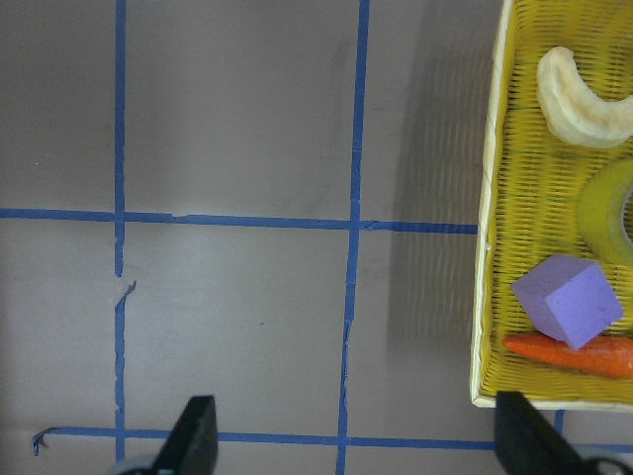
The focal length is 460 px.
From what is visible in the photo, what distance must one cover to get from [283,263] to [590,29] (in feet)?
1.256

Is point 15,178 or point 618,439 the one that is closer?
point 15,178

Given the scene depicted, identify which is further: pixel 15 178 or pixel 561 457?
pixel 15 178

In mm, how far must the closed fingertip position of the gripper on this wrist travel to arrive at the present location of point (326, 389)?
353

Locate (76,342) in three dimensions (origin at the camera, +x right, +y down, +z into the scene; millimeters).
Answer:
(-259, 111, 492)

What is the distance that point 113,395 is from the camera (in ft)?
1.635

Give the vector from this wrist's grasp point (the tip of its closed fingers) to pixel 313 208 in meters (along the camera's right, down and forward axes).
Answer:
(-0.017, -0.090, 0.315)

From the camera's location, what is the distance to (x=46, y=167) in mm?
470

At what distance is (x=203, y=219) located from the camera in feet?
1.563

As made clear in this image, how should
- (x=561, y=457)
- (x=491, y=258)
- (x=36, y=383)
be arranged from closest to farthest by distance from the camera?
(x=561, y=457), (x=491, y=258), (x=36, y=383)

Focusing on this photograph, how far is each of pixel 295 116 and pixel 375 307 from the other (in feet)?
0.705

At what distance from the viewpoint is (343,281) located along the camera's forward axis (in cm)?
48.4

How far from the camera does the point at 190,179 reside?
1.548 feet

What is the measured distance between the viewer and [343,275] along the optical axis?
1.587ft

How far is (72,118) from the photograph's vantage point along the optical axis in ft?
1.523

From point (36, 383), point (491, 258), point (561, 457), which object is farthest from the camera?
point (36, 383)

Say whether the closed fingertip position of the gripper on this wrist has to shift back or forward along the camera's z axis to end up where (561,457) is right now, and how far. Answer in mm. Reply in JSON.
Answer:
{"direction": "back", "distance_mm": 50}

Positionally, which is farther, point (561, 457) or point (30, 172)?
point (30, 172)

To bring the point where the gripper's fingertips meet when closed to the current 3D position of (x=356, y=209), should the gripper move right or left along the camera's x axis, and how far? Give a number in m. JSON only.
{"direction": "right", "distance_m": 0.028}

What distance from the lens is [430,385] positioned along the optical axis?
49.7 centimetres

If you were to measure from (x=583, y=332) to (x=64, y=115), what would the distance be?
54.2cm

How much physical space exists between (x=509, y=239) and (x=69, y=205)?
1.494 ft

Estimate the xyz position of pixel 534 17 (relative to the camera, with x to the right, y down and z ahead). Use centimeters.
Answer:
(20.5, -21.0, 43.3)

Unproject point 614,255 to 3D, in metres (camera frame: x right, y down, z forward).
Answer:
(0.282, 0.016, 0.434)

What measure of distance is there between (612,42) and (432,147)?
204 millimetres

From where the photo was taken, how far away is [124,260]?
481 mm

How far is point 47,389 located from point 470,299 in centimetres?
46.6
